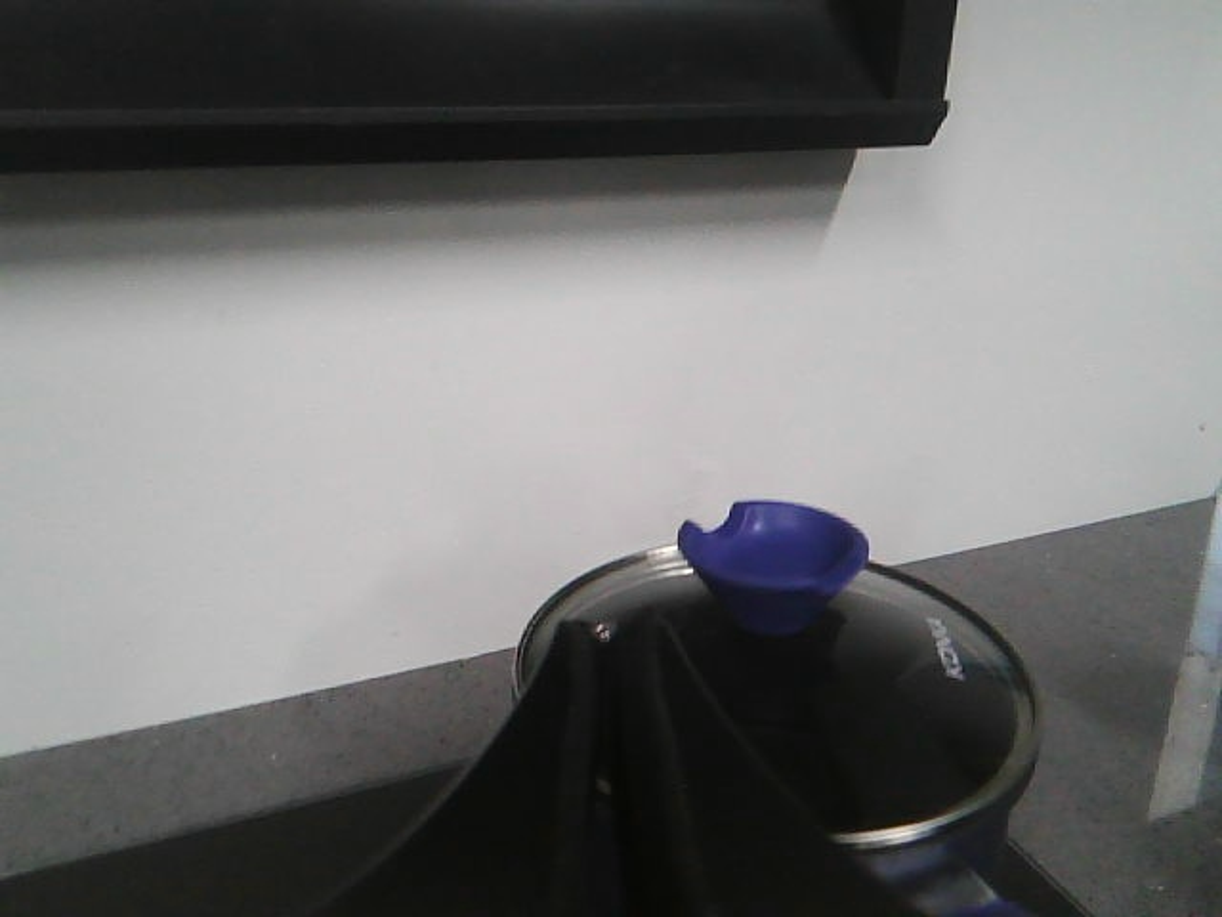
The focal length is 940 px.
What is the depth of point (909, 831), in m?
0.239
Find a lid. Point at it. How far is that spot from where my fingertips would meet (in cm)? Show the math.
Where the fingertips would meet: pixel (608, 688), depth ≈ 11.6 cm
Lid: pixel (892, 711), depth ≈ 29.0 cm
Forward = object depth - fingertip depth = 29.0 - 11.6 = 17.4 cm
Right of the fingertips ≈ 8.6 cm
Down from the fingertips ≈ 5.6 cm
Distance = √(forward² + right² + down²) = √(17.4² + 8.6² + 5.6²) = 20.2 cm
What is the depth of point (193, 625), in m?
0.505
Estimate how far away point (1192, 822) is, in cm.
44.7
